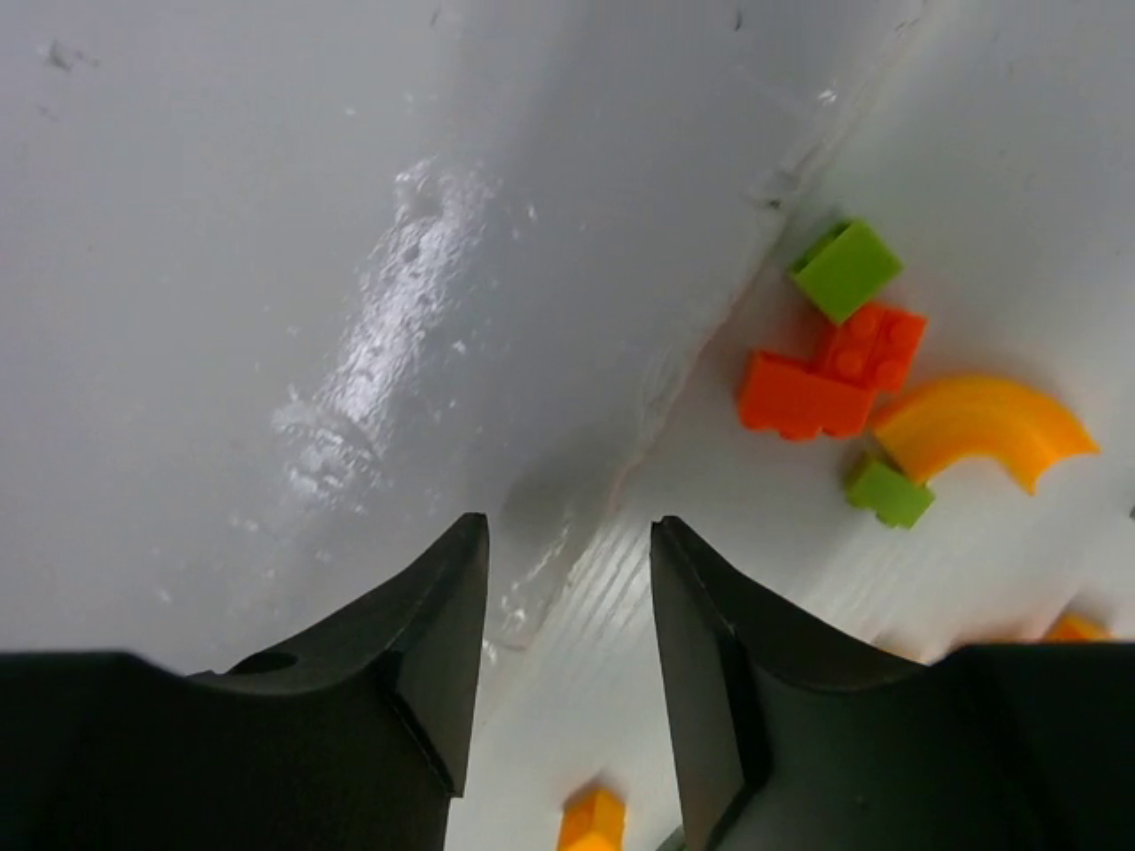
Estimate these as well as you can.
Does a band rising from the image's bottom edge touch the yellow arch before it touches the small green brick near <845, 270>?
yes
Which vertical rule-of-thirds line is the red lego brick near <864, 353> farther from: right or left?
left
